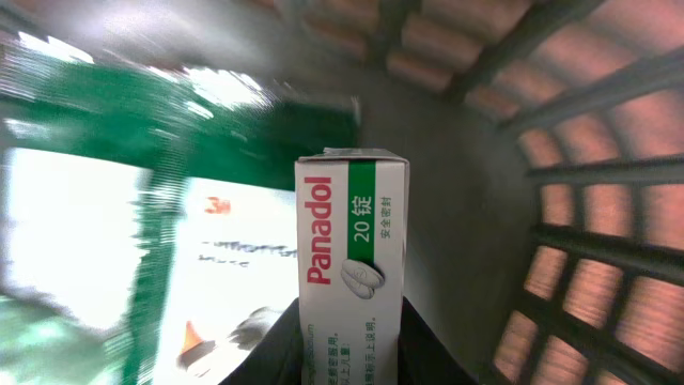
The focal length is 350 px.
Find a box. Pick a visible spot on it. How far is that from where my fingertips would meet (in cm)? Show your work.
Where the fingertips would meet: at (341, 316), depth: about 9.5 cm
Box: at (353, 181), depth: about 6.7 cm
Ahead = object depth - fingertip depth = 6.7 - 9.5 = -2.8 cm
Right of the fingertips: about 0.3 cm
Down from the fingertips: about -3.6 cm
Distance = sqrt(ahead^2 + right^2 + down^2) = sqrt((-2.8)^2 + 0.3^2 + (-3.6)^2) = 4.6 cm
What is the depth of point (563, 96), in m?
0.114
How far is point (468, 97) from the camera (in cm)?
14.5
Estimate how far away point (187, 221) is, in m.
0.146
